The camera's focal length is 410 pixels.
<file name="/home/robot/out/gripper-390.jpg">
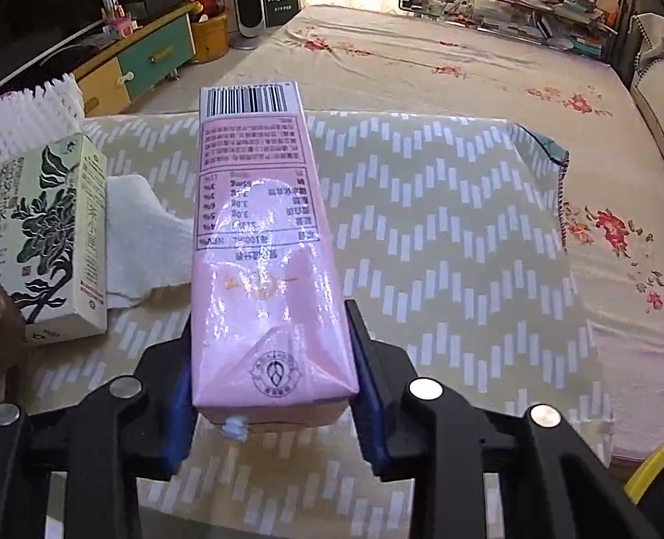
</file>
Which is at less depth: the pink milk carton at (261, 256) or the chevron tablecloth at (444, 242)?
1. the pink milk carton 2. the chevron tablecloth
1. the pink milk carton
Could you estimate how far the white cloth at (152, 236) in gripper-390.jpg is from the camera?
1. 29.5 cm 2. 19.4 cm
2. 19.4 cm
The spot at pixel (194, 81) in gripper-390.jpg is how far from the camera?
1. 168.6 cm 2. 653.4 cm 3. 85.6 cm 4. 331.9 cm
1. 168.6 cm
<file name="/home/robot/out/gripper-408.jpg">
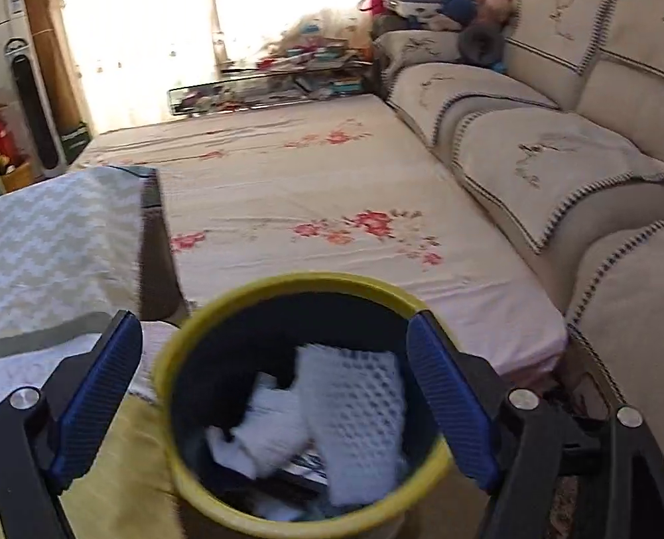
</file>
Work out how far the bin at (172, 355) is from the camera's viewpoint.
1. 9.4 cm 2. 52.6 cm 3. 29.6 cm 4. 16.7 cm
3. 29.6 cm
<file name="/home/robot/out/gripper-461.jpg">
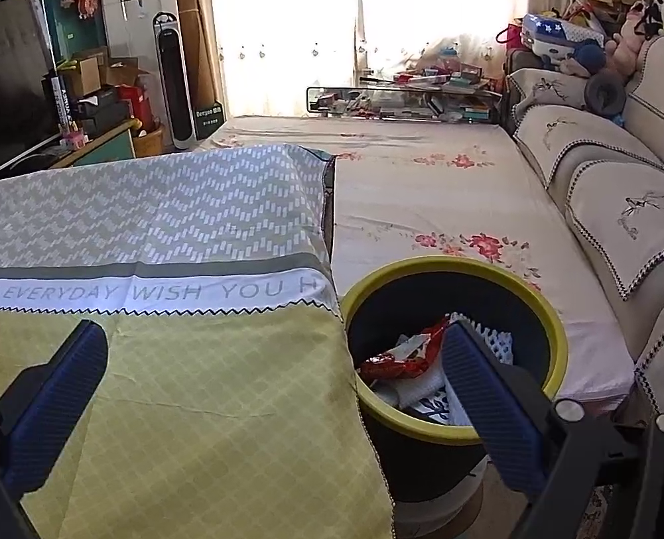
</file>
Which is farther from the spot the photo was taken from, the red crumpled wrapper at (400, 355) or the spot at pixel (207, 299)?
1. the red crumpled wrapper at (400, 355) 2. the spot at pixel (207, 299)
1. the red crumpled wrapper at (400, 355)
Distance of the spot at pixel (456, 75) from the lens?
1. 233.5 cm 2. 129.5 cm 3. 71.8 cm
1. 233.5 cm
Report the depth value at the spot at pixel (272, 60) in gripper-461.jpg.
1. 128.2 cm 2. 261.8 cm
2. 261.8 cm
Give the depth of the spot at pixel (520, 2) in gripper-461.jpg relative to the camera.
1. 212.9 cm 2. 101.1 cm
1. 212.9 cm
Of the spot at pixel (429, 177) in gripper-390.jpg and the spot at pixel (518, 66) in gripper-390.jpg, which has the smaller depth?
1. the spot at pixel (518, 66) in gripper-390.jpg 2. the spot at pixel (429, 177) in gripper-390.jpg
2. the spot at pixel (429, 177) in gripper-390.jpg
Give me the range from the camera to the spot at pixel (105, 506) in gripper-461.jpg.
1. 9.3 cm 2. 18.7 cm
2. 18.7 cm
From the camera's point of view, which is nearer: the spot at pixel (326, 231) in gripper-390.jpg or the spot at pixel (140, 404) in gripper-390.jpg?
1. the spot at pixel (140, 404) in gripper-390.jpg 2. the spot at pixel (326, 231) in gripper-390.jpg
1. the spot at pixel (140, 404) in gripper-390.jpg
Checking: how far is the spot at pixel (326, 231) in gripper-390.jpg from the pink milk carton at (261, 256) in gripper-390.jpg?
2.0 cm
